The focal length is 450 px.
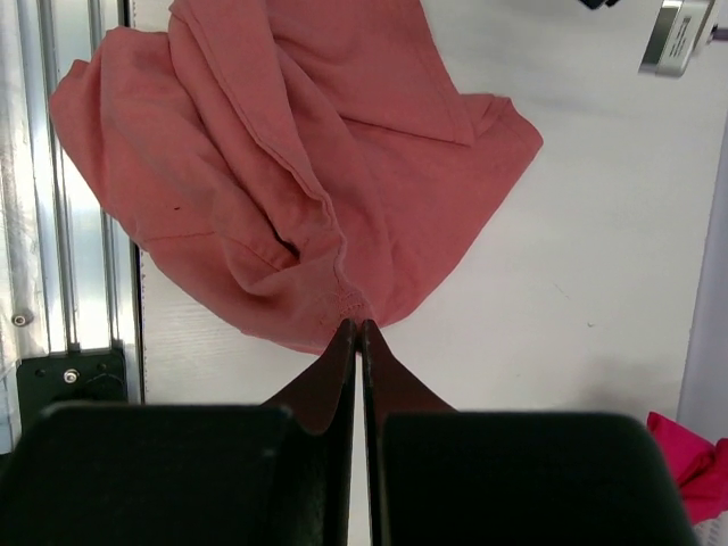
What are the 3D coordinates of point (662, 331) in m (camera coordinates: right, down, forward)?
(0.407, 0.081, 0.605)

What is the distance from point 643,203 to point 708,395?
321 mm

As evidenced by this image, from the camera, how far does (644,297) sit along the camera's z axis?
1.897 ft

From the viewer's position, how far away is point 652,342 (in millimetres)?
600

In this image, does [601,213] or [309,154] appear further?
[601,213]

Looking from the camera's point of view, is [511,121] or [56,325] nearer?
[56,325]

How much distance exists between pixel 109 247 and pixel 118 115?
10.7cm

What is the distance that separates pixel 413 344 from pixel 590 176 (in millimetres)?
283

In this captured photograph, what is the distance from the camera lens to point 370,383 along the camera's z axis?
0.299ft

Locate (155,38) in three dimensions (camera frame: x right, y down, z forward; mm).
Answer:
(-141, -158, 296)

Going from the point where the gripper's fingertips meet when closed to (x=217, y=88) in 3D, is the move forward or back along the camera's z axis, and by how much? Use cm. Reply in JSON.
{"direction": "forward", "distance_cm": 14.0}

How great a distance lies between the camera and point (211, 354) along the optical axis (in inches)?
15.05

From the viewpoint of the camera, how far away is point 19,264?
319 mm

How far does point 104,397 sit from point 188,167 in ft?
0.659

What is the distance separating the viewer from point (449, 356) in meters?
0.475

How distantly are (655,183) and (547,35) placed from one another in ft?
0.788

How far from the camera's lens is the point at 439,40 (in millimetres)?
408

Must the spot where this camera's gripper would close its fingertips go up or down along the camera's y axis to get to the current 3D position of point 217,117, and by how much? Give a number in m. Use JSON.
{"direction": "up", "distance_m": 0.118}

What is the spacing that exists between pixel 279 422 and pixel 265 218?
10.60 inches

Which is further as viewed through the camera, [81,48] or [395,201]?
[395,201]

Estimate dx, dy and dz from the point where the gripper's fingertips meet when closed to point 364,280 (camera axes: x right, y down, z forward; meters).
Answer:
(0.002, -0.012, 0.227)

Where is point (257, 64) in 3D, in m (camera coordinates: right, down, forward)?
(-0.070, -0.135, 0.286)

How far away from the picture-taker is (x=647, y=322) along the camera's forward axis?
0.589 metres

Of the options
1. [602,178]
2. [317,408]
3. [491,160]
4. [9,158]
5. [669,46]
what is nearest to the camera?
[317,408]

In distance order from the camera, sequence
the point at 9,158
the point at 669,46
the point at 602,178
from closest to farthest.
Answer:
the point at 669,46 → the point at 9,158 → the point at 602,178

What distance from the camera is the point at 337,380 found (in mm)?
92

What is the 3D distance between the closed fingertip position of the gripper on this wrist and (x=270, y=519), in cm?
11.7
